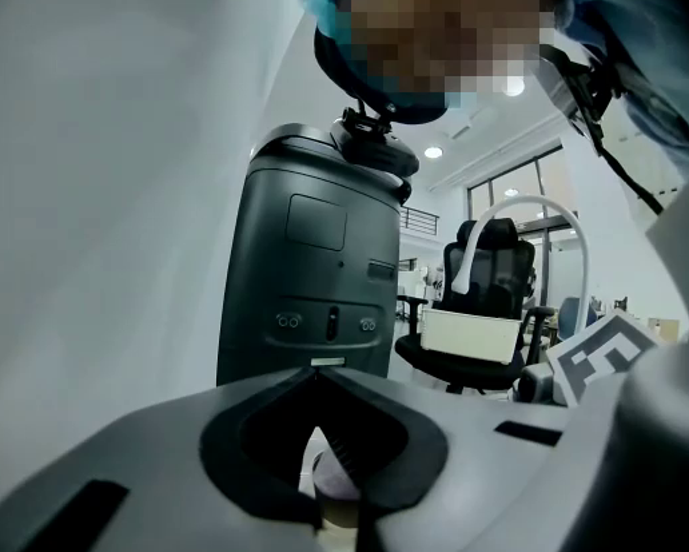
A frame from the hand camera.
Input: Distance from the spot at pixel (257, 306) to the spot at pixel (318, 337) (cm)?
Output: about 16.4 cm
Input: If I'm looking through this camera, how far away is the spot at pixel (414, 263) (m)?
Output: about 6.460 m
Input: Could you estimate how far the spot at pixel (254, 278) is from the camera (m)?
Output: about 0.413 m
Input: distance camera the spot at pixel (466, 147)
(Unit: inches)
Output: about 174.6 in
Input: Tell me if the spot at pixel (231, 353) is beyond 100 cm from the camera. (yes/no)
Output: no
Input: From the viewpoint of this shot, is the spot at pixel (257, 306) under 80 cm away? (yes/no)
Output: yes
